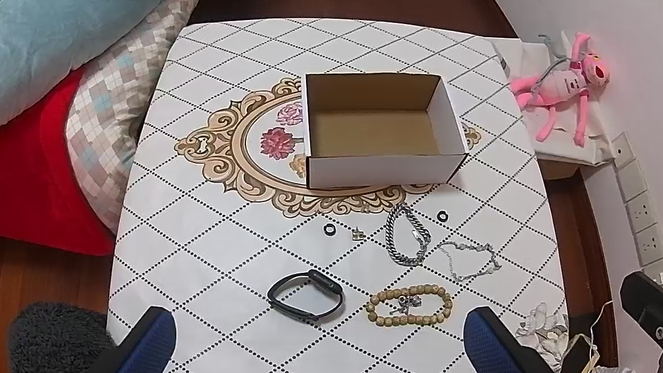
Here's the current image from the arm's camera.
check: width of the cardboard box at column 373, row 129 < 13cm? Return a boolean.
False
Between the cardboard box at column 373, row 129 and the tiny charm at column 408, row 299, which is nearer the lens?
The closer one is the tiny charm.
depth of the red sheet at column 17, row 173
41.1cm.
